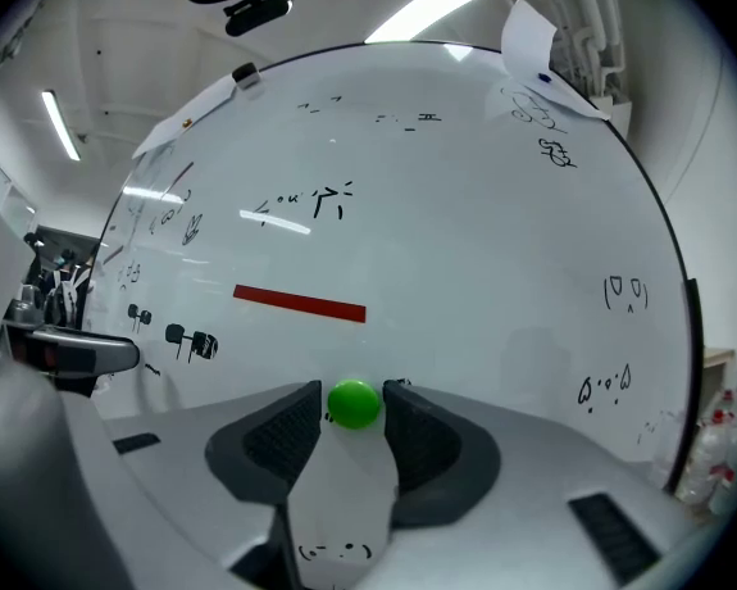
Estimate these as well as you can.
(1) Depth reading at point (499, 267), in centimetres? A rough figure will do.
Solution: It's roughly 12cm from the lens.
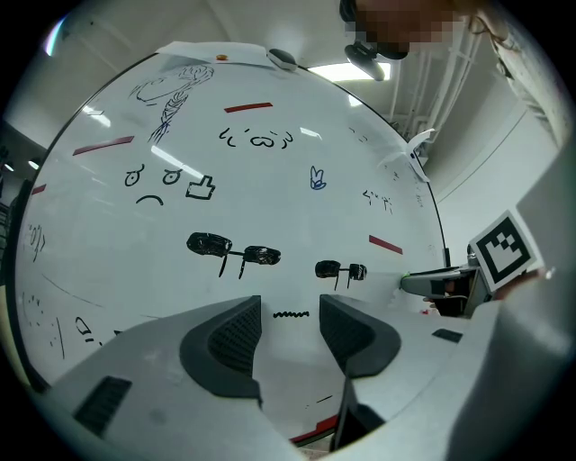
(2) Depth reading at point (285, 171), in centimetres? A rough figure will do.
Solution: It's roughly 15cm from the lens.
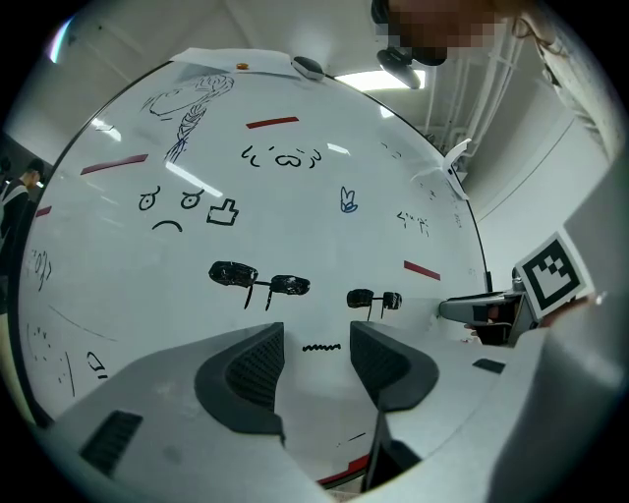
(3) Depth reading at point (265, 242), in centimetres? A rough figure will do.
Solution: It's roughly 12cm from the lens.
